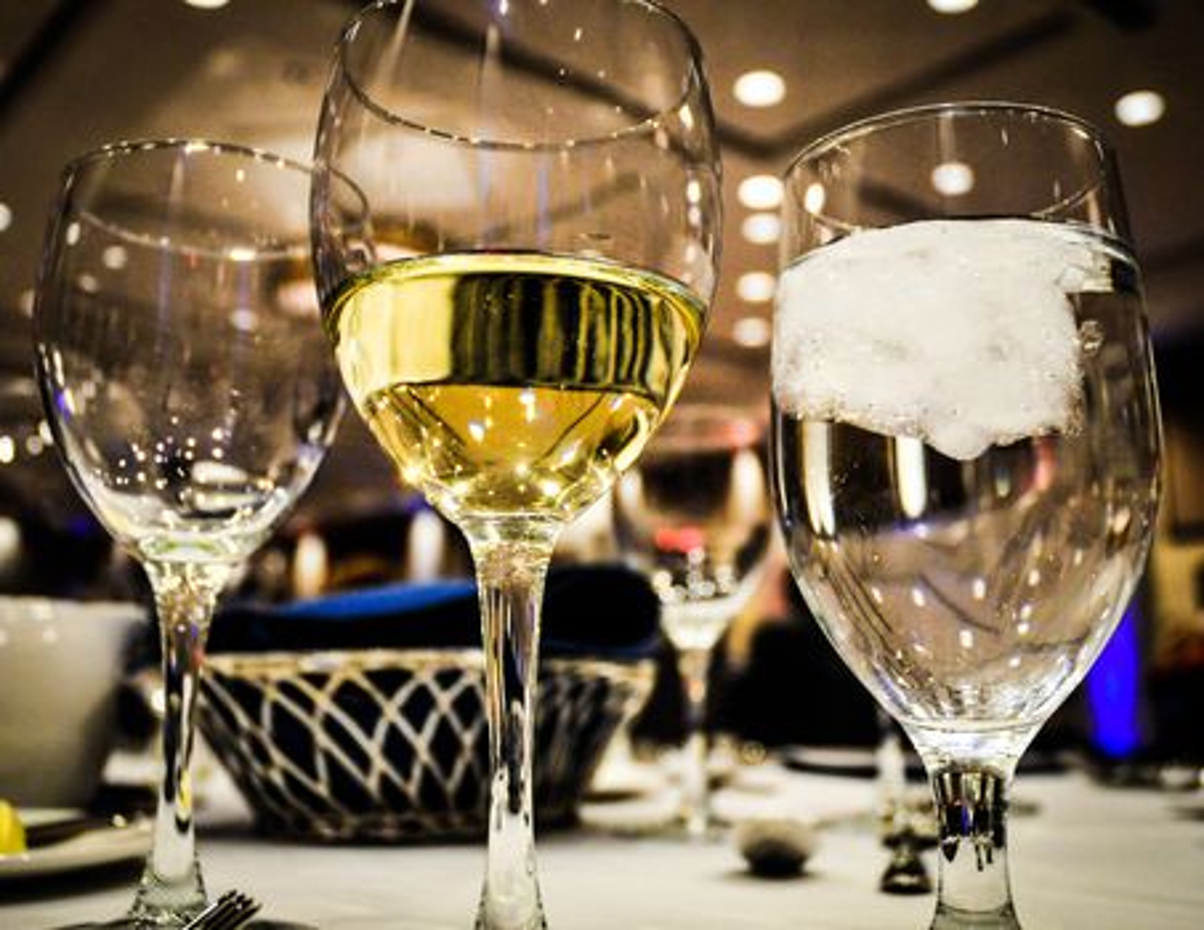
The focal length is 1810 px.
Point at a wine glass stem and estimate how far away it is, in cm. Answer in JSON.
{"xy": [695, 740], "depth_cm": 87.8}
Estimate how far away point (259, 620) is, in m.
0.79
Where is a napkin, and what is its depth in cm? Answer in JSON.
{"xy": [450, 620], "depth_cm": 79.3}
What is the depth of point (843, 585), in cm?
57.5
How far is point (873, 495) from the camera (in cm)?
56.9
